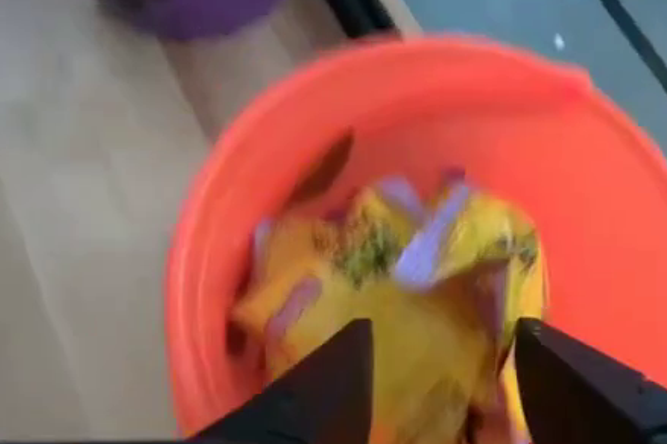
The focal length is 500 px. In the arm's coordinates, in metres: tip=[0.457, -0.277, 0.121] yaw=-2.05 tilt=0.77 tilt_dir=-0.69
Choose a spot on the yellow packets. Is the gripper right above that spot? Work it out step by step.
Yellow packets: at (410, 307)
Where the gripper would land: (427, 358)
Error right in the picture: about -0.005 m
Error up in the picture: about 0.013 m
Picture right, in the arm's axes = (cos(yaw), sin(yaw)) = (cos(-2.05), sin(-2.05)) = (-0.461, -0.887)
Picture up, in the arm's axes = (-sin(yaw), cos(yaw)) = (0.887, -0.461)
Move = error right * picture right + error up * picture up = -0.005 * (-0.461, -0.887) + 0.013 * (0.887, -0.461) = (0.014, -0.002) m
Goal = tip + move = (0.457, -0.277) + (0.014, -0.002) = (0.471, -0.279) m
Distance to move = sqrt(0.014^2 + (-0.002)^2) = 0.014 m
Lined up (within 0.02 m)? 0.014 < 0.02, so yes
